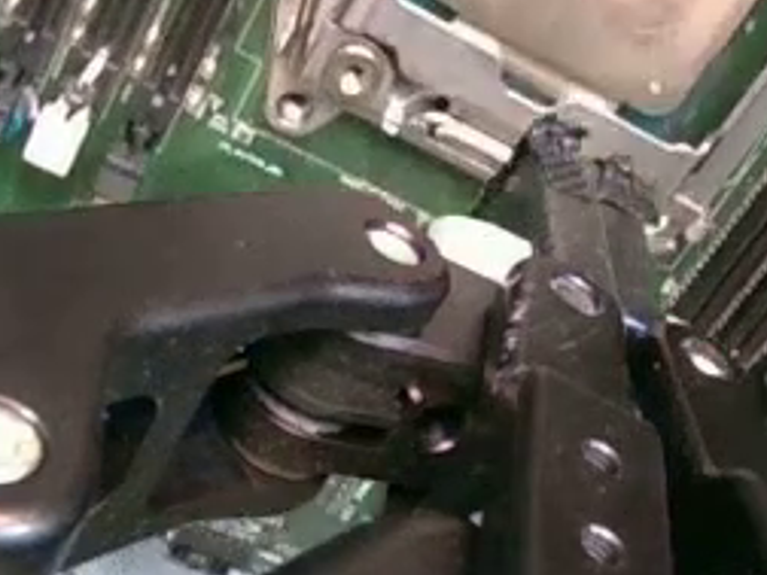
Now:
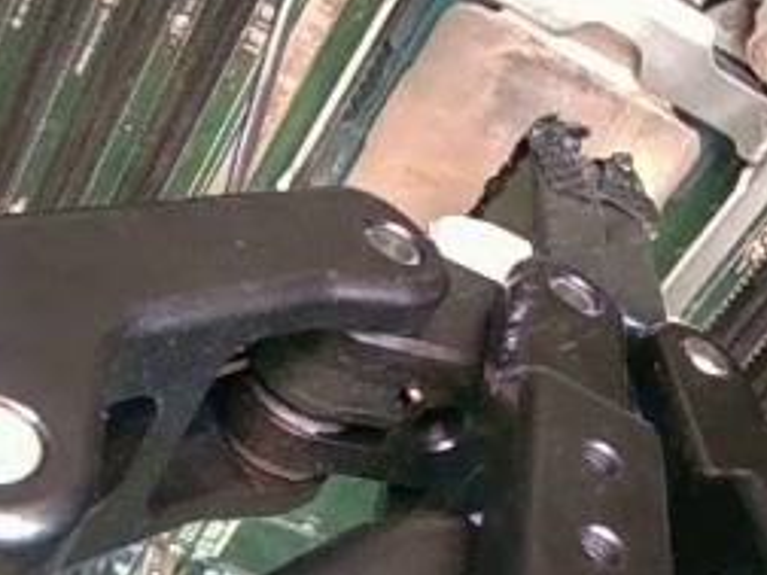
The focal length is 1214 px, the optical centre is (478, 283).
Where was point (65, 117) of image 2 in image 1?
out of view
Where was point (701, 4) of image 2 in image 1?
out of view
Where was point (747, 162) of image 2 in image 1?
out of view
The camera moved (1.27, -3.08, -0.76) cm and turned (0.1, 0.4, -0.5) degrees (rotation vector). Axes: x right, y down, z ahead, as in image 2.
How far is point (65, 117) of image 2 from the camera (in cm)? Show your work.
Match in image 1: out of view, so can't triangulate
Depth by eye ~ 17.6 cm
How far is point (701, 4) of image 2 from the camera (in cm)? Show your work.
Match in image 1: out of view, so can't triangulate
Depth by eye ~ 16.9 cm
